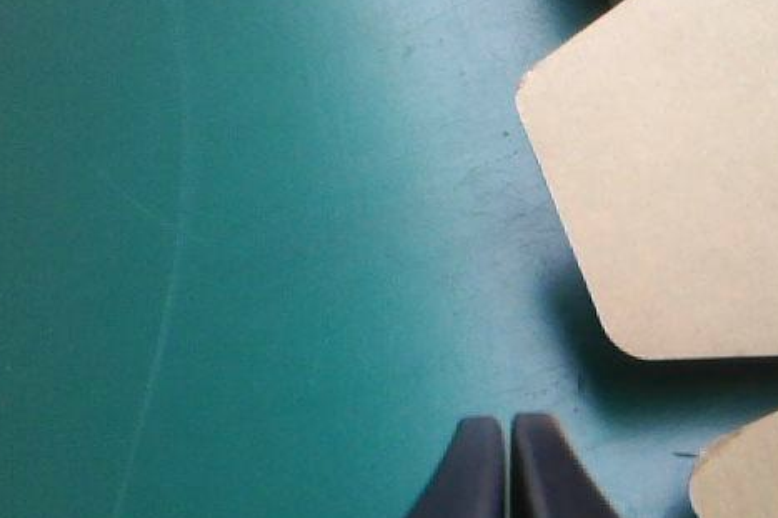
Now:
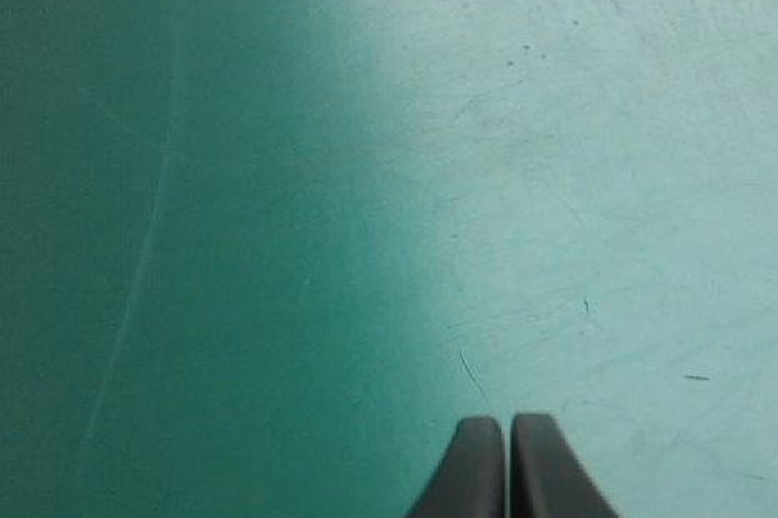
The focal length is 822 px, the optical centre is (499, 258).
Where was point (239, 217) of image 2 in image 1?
[250, 296]
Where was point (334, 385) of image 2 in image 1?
[343, 466]
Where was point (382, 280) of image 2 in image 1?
[387, 359]
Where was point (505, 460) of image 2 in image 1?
on the gripper
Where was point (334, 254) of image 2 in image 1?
[341, 333]
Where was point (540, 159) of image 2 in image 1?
[535, 233]
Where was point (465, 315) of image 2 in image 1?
[466, 394]
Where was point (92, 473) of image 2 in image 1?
out of view
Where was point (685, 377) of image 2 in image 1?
[673, 455]
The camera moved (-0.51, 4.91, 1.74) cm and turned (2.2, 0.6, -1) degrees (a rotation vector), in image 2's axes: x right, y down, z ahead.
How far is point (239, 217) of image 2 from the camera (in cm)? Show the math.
Match in image 1: (250, 296)
Lens distortion: small
Without the rotation = (250, 296) rotated by (-2.2, -0.6, 1) degrees = (239, 323)
Parallax in y = 323 - 217 = 106 px
Pixels from centre = 323 - 258 = 65 px
Depth = (focal length * move down - pixels from centre * move ahead) / parallax = (822 * 4.91 - 65 * 1.74) / 106 = (4036.02 - 113.1) / 106 = 3922.92 / 106 = 37.0 cm
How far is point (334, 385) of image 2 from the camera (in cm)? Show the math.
Match in image 1: (343, 466)
Lens distortion: small
Without the rotation = (343, 466) rotated by (-2.2, -0.6, 1) degrees = (328, 498)
Parallax in y = 498 - 385 = 113 px
Pixels from centre = 498 - 258 = 240 px
Depth = (focal length * move down - pixels from centre * move ahead) / parallax = (822 * 4.91 - 240 * 1.74) / 113 = (4036.02 - 417.6) / 113 = 3618.42 / 113 = 32.0 cm
